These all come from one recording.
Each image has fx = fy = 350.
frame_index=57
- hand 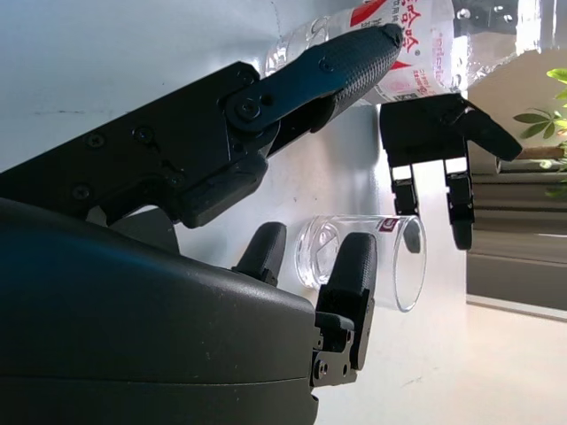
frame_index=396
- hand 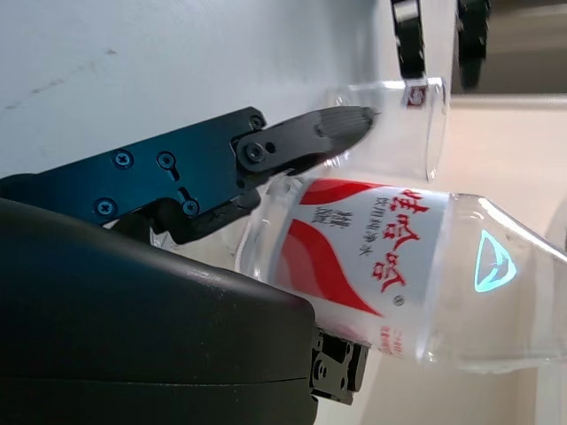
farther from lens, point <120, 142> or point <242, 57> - Point <242, 57>.
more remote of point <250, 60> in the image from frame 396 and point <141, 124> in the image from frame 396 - Point <250, 60> in the image from frame 396.
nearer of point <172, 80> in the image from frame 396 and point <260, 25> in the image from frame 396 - Point <172, 80> in the image from frame 396.
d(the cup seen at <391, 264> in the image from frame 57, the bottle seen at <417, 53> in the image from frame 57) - 12.1 cm.
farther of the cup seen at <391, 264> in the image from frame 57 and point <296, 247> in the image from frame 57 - Point <296, 247> in the image from frame 57.
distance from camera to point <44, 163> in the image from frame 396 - 10.3 cm.
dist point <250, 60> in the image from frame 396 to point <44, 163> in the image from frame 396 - 10.5 cm.
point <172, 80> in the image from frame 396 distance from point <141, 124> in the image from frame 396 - 2.3 cm.
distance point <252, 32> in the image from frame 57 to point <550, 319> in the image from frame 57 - 80.7 cm.
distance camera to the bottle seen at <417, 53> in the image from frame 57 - 17.5 cm.
